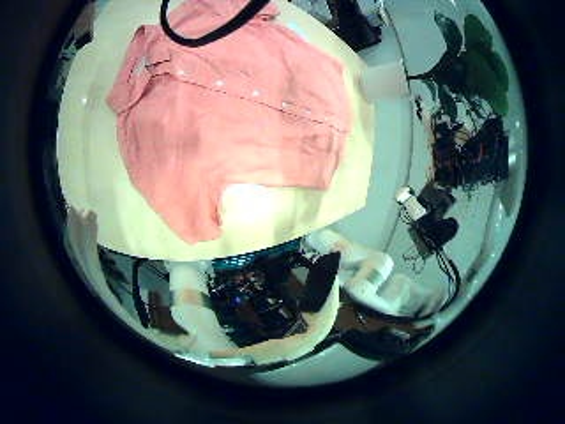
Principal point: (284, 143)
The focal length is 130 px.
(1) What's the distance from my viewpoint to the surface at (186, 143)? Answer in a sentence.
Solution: The camera sees the surface at (186, 143) at a depth of 0.203 meters.
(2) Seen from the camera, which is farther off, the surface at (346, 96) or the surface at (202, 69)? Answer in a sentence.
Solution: Comparing how far the surface at (346, 96) and the surface at (202, 69) are from the camera, the farther is the surface at (346, 96).
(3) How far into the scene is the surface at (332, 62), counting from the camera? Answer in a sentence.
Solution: From the lens, the surface at (332, 62) is about 0.422 meters away.
